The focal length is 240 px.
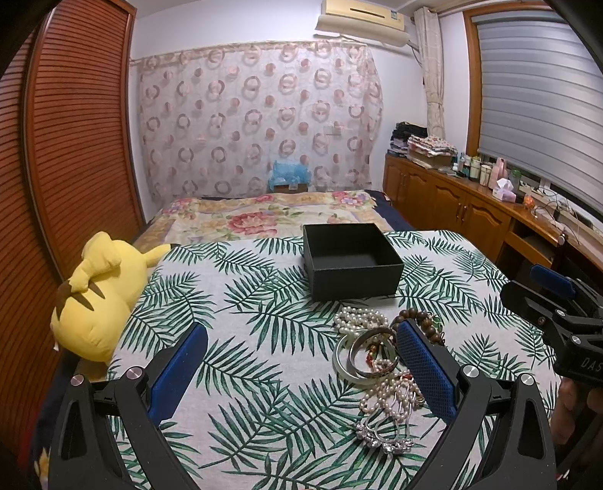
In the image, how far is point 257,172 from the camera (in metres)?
2.095

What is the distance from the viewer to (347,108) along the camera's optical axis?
1895 millimetres

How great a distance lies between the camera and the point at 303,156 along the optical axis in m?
2.094

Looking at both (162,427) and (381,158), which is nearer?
(162,427)

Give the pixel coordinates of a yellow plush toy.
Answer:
[96, 298]

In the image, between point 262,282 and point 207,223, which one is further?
point 207,223

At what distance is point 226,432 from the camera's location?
0.160 meters

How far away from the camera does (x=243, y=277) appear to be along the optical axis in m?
0.363

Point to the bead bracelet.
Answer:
(417, 317)

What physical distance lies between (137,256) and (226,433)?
644 millimetres

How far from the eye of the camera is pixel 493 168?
117.2 cm

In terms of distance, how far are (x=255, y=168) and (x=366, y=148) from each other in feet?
3.512

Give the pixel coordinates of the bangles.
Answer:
(363, 356)

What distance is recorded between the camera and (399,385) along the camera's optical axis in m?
0.201

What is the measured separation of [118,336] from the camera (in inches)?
16.90

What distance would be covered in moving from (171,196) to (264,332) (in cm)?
221.8

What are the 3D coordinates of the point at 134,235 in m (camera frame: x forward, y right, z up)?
(1.084, -0.940, 0.068)

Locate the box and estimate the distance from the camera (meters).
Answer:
(356, 281), 0.304 meters

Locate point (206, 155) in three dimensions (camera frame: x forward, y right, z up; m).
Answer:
(1.915, -0.860, 0.827)

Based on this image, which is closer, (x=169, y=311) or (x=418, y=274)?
(x=169, y=311)

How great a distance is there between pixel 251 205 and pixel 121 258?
3.088 ft
